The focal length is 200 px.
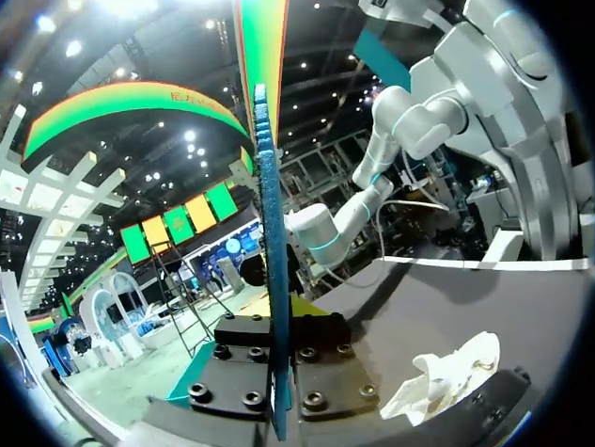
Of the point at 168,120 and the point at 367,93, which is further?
the point at 367,93

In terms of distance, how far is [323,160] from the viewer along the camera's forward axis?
2.46m

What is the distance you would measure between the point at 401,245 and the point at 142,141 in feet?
19.67

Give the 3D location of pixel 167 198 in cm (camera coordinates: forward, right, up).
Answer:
(601.0, -463.9, 91.3)

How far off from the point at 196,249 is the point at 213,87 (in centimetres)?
529.9

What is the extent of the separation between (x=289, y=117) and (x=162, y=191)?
4906 mm

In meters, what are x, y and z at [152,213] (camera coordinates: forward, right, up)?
(6.016, -5.405, 0.389)

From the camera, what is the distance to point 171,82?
9.392ft

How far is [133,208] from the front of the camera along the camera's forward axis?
5.04m

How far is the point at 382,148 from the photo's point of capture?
48.0cm

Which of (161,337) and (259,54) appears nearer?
(259,54)

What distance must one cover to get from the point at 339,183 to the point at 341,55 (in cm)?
452.9

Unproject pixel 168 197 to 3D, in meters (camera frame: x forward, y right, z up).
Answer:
(5.999, -4.587, 0.943)

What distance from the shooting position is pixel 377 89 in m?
5.78

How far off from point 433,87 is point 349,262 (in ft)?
8.52

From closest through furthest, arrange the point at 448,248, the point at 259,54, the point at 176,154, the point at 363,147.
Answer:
the point at 448,248 → the point at 363,147 → the point at 259,54 → the point at 176,154

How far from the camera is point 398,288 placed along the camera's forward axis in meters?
0.62

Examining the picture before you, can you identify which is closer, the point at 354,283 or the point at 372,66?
the point at 354,283

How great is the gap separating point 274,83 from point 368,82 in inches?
157.82

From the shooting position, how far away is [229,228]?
22.482ft

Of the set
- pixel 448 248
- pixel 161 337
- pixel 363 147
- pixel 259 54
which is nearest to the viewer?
pixel 448 248

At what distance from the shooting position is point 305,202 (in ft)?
8.01

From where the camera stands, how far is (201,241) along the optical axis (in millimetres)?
6580
